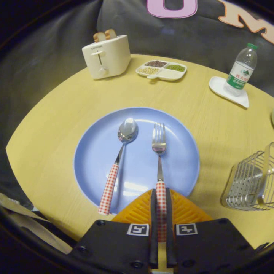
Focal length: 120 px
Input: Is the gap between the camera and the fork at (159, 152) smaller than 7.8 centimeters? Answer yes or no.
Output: no
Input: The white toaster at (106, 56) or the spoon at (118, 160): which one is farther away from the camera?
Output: white toaster
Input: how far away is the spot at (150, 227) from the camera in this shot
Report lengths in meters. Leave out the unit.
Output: 0.06
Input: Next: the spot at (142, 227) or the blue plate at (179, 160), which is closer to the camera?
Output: spot at (142, 227)
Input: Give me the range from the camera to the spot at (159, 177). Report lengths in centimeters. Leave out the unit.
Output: 15
